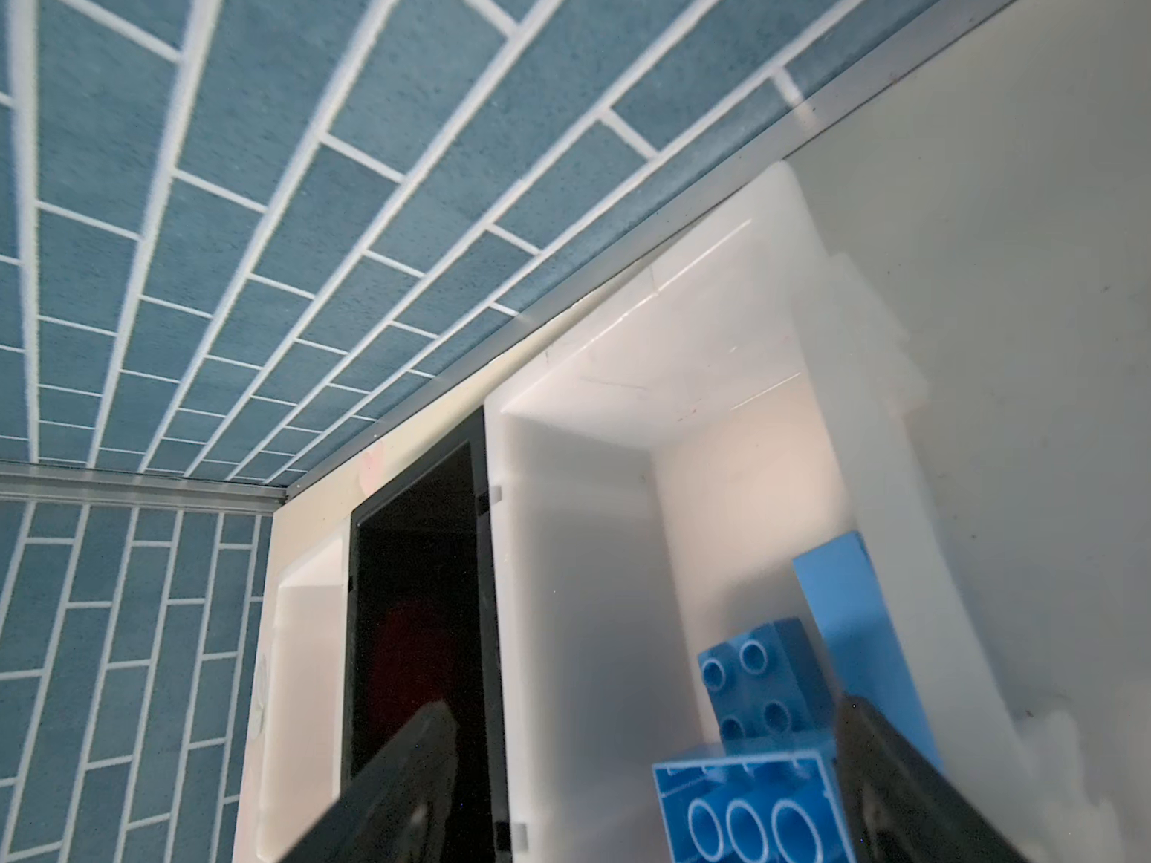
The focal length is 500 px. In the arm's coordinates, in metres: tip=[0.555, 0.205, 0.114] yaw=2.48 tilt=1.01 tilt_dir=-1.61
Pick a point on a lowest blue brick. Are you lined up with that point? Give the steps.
Lowest blue brick: pixel (751, 815)
Spot straight below the gripper: (801, 680)
Error right in the picture ≈ -0.006 m
Error up in the picture ≈ -0.028 m
Picture right, in the arm's axes = (cos(yaw), sin(yaw)) = (cos(2.48), sin(2.48)) = (-0.789, 0.614)
Picture up, in the arm's axes = (-sin(yaw), cos(yaw)) = (-0.614, -0.789)
Move = error right · picture right + error up · picture up = -0.006 · (-0.789, 0.614) + (-0.028) · (-0.614, -0.789) = (0.022, 0.018) m
Goal = tip + move = (0.555, 0.205) + (0.022, 0.018) = (0.577, 0.223) m
Distance to move = √(0.022² + 0.018²) = 0.028 m
Lined up (within 0.02 m)? 0.028 ≥ 0.02, so no
